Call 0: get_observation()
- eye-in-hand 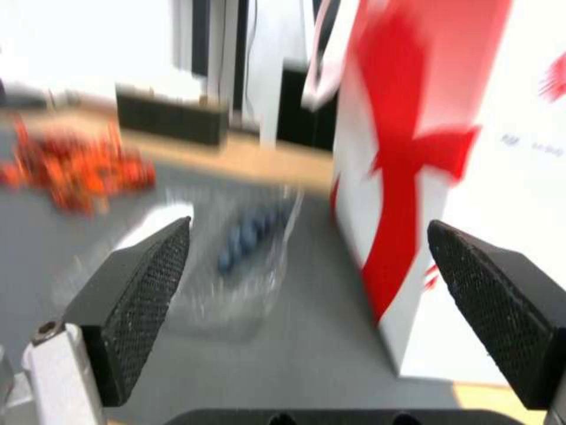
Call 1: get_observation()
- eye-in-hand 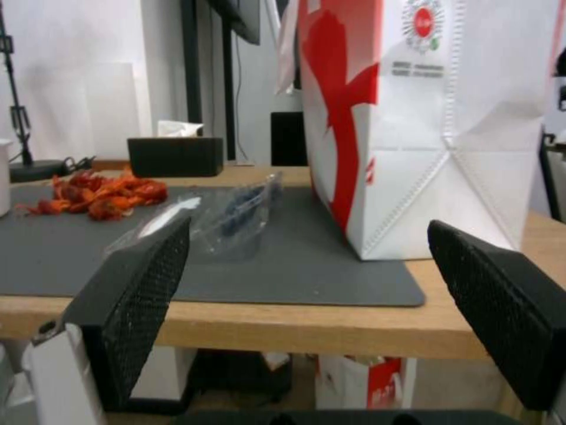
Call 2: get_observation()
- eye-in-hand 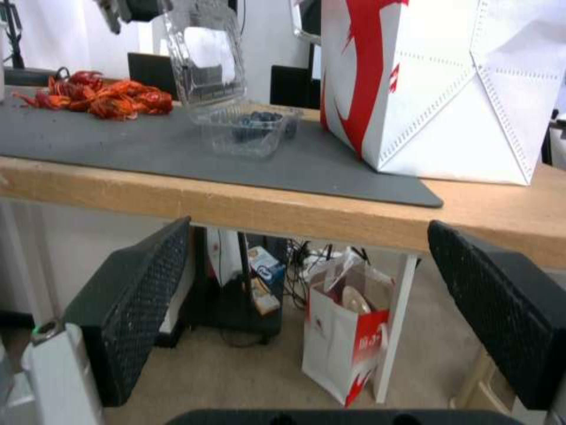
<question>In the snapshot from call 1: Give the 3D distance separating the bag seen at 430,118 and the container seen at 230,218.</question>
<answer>266 mm</answer>
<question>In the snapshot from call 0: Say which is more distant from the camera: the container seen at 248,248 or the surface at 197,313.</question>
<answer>The container seen at 248,248</answer>
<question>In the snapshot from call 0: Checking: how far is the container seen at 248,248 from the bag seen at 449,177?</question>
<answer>223 mm</answer>
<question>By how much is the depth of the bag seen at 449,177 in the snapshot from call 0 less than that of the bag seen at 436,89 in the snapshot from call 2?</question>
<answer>110 mm</answer>
